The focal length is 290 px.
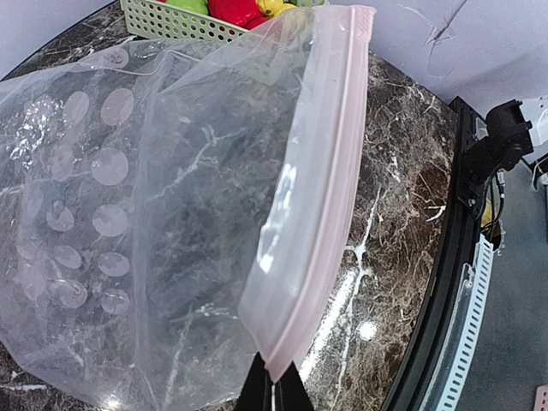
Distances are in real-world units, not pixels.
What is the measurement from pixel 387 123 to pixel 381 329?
1.025 feet

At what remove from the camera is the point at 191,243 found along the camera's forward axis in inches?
10.38

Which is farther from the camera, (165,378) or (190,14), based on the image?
(190,14)

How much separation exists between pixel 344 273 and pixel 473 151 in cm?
33.4

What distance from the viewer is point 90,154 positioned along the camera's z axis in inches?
10.73

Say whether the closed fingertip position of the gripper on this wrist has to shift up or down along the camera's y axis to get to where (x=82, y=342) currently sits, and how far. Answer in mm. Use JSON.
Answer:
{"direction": "down", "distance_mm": 72}

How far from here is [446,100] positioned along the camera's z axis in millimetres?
579

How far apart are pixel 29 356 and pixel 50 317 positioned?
52 millimetres

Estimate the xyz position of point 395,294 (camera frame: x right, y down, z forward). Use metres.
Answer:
(0.154, 0.106, 0.320)

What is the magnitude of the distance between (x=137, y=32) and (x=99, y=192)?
0.30 m

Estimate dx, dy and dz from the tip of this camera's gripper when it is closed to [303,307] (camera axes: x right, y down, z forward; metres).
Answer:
(0.008, -0.025, -0.011)

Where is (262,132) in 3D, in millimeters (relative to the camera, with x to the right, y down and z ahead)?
(-5, -80, 310)

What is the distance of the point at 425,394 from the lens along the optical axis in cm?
27.5

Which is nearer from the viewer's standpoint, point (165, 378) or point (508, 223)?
point (165, 378)

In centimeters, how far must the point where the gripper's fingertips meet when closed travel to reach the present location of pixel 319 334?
21.3

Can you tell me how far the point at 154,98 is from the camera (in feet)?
1.00

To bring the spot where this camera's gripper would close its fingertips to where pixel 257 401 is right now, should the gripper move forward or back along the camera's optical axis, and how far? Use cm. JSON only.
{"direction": "back", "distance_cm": 2.9}

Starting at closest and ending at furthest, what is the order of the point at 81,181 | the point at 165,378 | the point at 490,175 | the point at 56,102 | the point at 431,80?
the point at 165,378 < the point at 81,181 < the point at 56,102 < the point at 490,175 < the point at 431,80

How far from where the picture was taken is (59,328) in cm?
21.4

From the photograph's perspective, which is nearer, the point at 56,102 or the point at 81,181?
the point at 81,181

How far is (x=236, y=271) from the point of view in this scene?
0.26 meters

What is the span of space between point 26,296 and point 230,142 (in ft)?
0.88

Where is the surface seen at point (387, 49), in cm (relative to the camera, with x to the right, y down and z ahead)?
(27.3, -35.6, 56.2)

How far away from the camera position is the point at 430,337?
12.09 inches

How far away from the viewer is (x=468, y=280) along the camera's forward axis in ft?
1.16

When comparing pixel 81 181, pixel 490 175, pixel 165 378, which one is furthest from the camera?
pixel 490 175

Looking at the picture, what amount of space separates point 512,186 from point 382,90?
364 millimetres
